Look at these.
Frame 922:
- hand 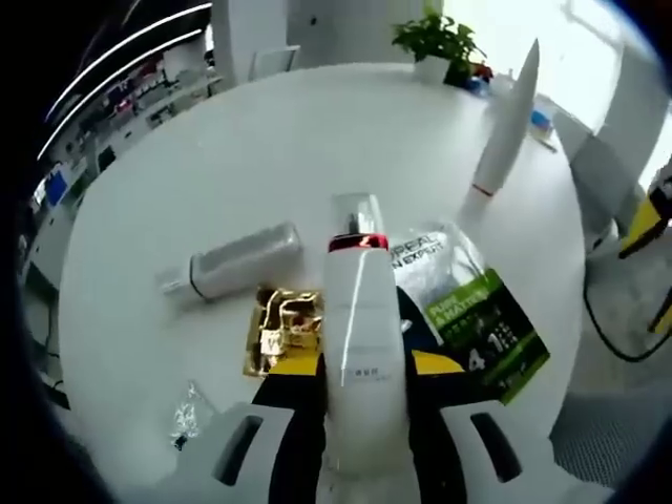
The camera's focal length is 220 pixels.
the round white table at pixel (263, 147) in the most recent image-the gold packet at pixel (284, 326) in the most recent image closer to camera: The gold packet
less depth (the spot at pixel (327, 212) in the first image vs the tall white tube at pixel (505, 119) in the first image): The tall white tube at pixel (505, 119) in the first image
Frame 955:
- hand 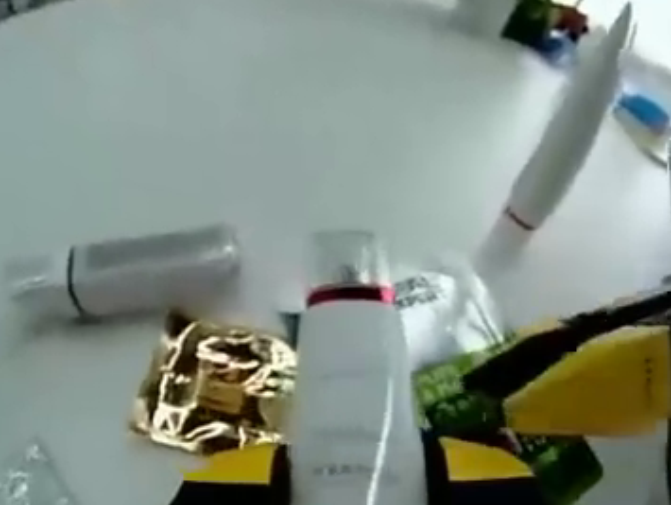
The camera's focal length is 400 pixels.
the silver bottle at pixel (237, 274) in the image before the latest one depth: 13.1 centimeters
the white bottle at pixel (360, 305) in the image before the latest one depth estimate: 10.7 centimeters
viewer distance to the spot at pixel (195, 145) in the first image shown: 28.7 centimeters
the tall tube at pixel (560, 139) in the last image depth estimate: 18.7 centimeters
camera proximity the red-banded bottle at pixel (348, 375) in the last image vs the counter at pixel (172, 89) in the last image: The red-banded bottle
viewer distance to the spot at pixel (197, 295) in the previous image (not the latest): 12.8 centimeters
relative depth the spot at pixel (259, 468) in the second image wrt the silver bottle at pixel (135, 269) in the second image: -7.4 centimeters
